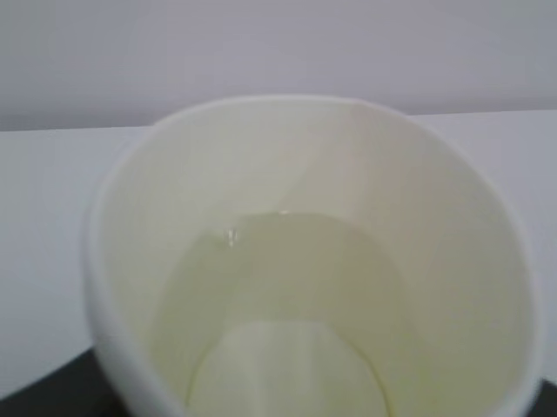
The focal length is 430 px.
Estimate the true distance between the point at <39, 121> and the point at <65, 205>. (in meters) 0.156 meters
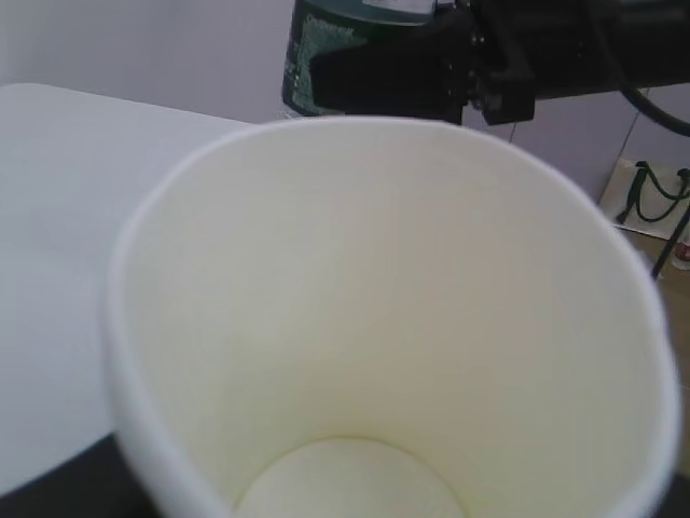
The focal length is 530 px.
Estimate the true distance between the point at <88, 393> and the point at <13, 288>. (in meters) 0.100 meters
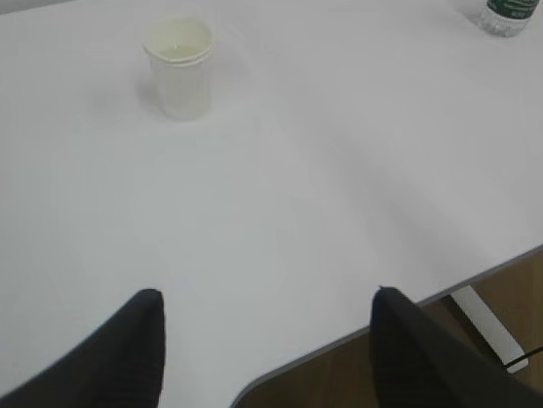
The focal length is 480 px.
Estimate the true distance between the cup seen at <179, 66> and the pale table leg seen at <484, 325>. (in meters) 1.023 meters
